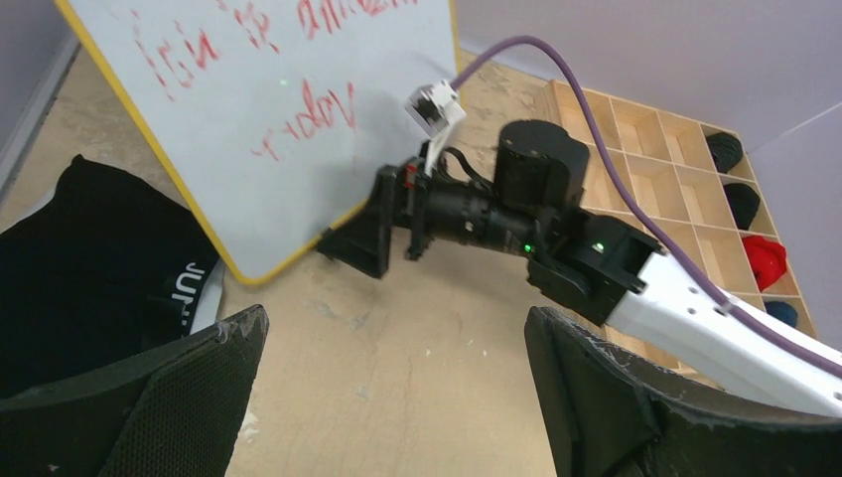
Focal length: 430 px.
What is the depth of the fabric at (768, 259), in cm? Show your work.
True span ≈ 7.7 cm
Edge pixels: (761, 237), (775, 281)
Span in pixels = √((775 - 761)² + (281 - 237)²) = 46 px
Depth = focal length × true span / span in pixels = 430 × 7.7 / 46 = 72.0 cm
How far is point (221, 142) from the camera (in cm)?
33.5
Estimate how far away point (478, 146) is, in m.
0.614
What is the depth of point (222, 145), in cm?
33.6
